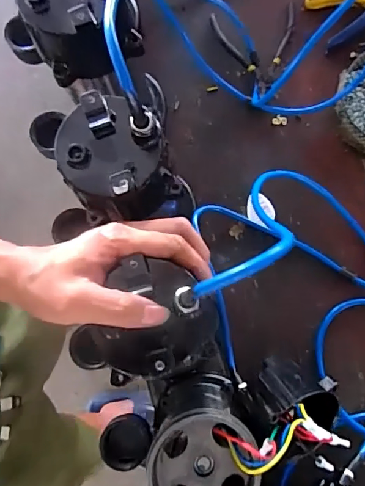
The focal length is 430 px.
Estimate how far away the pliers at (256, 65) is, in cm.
59.3
